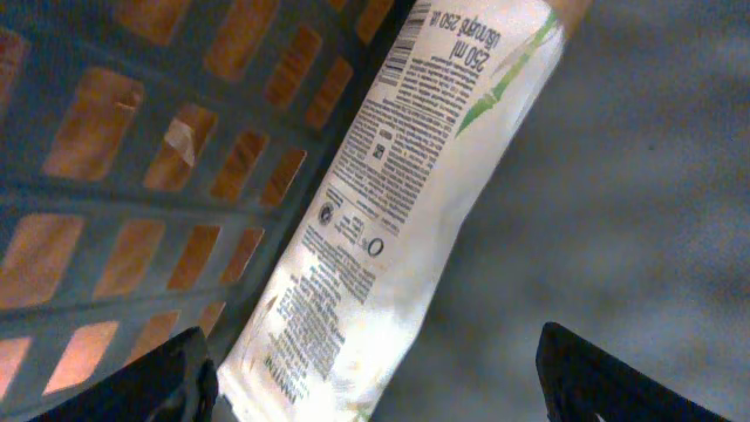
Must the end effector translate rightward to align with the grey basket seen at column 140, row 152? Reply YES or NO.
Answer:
NO
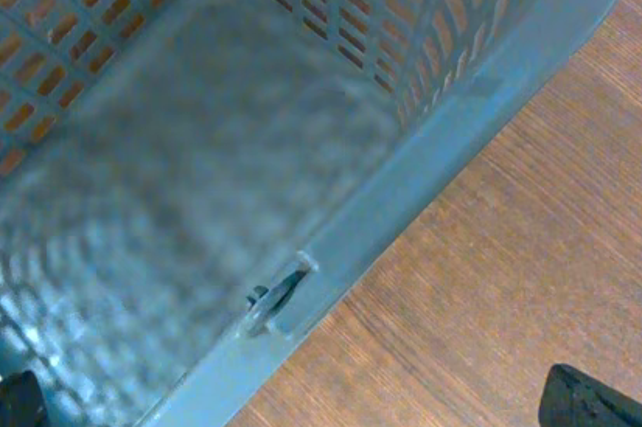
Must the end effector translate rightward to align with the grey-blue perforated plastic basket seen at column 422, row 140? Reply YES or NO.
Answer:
YES
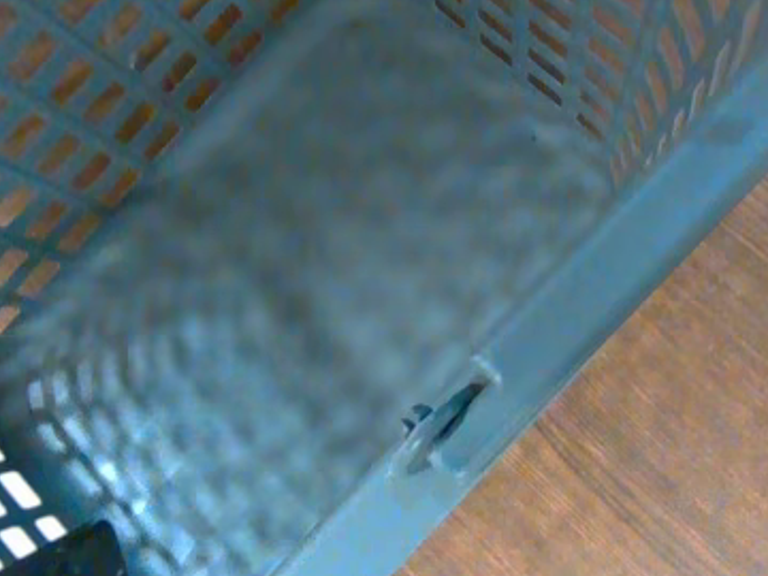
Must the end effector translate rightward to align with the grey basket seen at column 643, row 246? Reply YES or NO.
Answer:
YES
